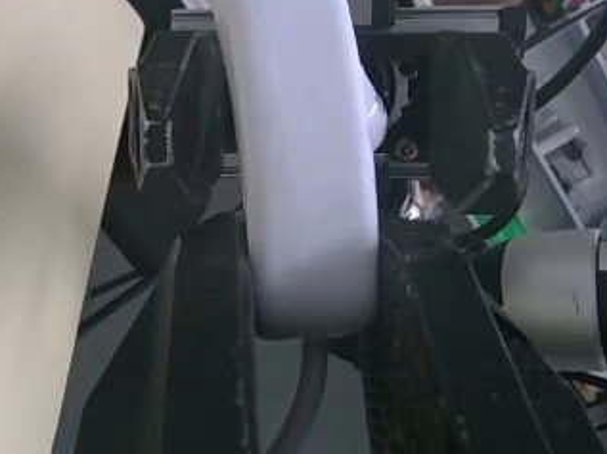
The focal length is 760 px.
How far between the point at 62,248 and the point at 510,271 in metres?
0.244

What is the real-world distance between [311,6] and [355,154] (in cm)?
1.8

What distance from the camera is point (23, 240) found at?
0.397 meters

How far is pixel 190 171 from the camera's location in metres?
0.128

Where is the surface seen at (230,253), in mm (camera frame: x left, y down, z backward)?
(8, 3, -82)

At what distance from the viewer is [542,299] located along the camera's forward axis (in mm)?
350

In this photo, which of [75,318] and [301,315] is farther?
[75,318]

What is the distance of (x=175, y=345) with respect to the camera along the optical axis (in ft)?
0.227

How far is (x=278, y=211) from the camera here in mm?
83

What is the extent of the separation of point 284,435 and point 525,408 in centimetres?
3.7

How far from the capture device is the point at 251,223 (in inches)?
3.30

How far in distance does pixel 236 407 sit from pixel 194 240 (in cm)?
2.5

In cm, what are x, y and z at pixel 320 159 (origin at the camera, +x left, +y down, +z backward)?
(-0.2, -0.7, -8.2)

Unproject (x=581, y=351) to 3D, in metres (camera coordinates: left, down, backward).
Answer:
(-0.122, 0.055, -0.352)

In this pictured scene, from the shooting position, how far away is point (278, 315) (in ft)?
0.277

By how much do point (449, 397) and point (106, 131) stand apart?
511 millimetres

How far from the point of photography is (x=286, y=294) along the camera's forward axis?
0.276 ft

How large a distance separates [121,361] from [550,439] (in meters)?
0.038

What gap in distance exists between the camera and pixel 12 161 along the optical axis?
0.416m
